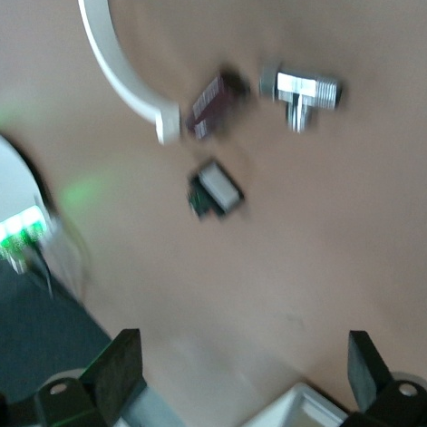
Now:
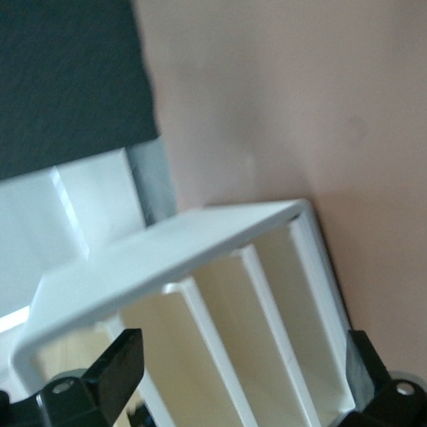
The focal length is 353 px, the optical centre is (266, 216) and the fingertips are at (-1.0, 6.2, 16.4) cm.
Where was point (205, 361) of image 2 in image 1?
out of view
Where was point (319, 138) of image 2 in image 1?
[278, 337]
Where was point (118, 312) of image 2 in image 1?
out of view
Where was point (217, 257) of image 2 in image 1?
out of view
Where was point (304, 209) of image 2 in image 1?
[303, 391]
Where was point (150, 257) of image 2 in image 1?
out of view
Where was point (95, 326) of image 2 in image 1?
out of view
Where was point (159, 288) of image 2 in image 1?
out of view
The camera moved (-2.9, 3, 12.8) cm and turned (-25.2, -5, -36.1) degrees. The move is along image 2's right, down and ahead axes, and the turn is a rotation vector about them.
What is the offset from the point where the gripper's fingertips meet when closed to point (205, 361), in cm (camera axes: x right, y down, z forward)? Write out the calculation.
Same point in image 1: out of view, so can't triangulate
Depth ≈ 37.3 cm
Right of the camera = (x − centre x) × depth / focal length = (205 − 266) × 37.3 / 353 = -6.4 cm
Down from the camera = (y − centre y) × depth / focal length = (361 − 216) × 37.3 / 353 = 15.3 cm
From the fingertips = (right, down, depth) − fingertips = (-6.4, 15.3, 37.3) − (-1.0, 6.2, 16.4) = (-5.4, 9.1, 20.9) cm
Between the fingers? no
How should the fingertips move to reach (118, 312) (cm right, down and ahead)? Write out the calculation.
Same point in image 1: out of view, so can't triangulate
Depth ≈ 29.0 cm
Right of the camera = (x − centre x) × depth / focal length = (118 − 266) × 29.0 / 353 = -12.2 cm
Down from the camera = (y − centre y) × depth / focal length = (312 − 216) × 29.0 / 353 = 7.9 cm
From the fingertips = (right, down, depth) − fingertips = (-12.2, 7.9, 29.0) − (-1.0, 6.2, 16.4) = (-11.2, 1.7, 12.6) cm
Between the fingers? no
